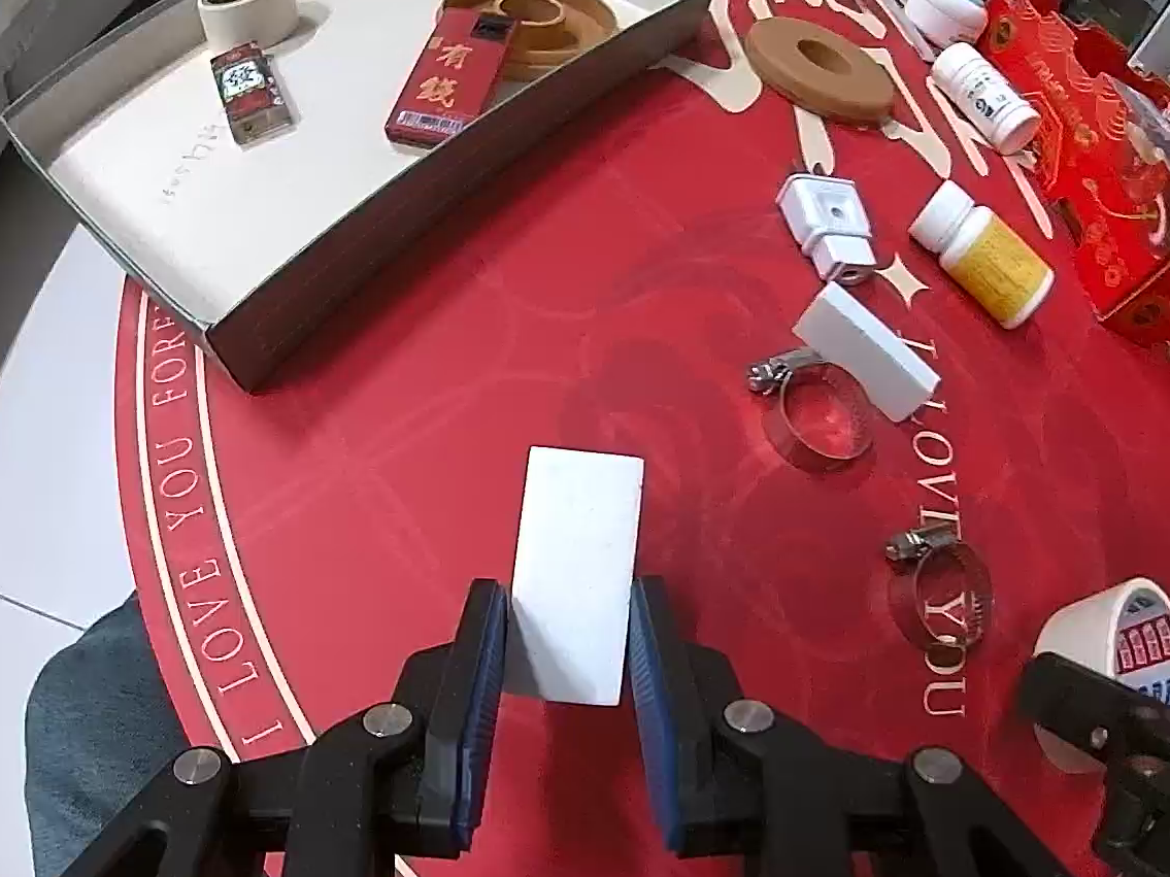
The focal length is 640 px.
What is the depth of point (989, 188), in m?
0.27
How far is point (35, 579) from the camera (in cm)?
51.0
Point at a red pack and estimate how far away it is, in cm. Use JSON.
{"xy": [444, 96], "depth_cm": 20.8}
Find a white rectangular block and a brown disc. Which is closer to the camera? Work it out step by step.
White rectangular block: at (581, 501), depth ≈ 12.4 cm
Brown disc: at (811, 64), depth ≈ 26.1 cm
Depths: 12.4 < 26.1
Answer: white rectangular block
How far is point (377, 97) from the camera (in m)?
0.23
